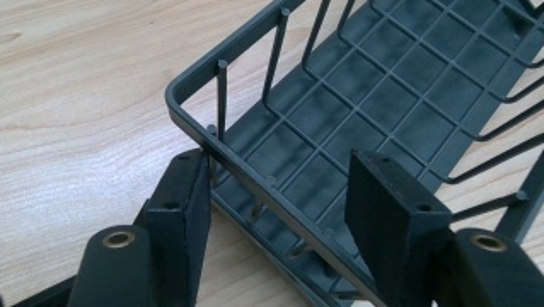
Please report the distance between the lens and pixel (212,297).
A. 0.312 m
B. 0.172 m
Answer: B.
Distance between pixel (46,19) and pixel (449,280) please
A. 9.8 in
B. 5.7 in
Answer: A.
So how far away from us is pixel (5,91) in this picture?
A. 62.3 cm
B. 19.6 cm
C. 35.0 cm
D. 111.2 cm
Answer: B.
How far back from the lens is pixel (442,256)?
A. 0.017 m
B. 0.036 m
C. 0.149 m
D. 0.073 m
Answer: D.
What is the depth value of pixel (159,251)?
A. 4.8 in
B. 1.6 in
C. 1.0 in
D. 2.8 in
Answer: D.
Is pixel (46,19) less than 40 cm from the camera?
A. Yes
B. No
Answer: A.
